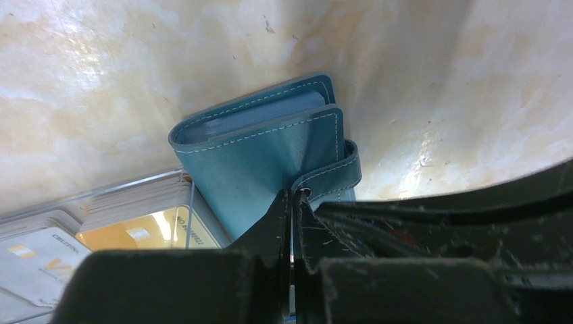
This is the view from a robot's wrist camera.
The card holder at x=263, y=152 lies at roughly 13 cm from the camera.
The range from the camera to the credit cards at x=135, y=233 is 14 cm.
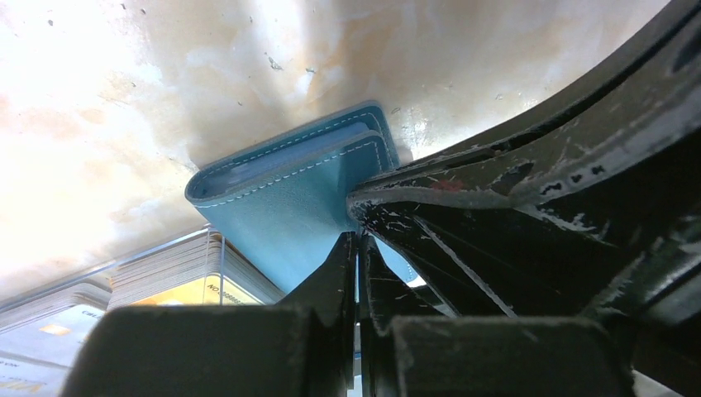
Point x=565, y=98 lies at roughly 8 cm from the camera.
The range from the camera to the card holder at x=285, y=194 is 13 cm.
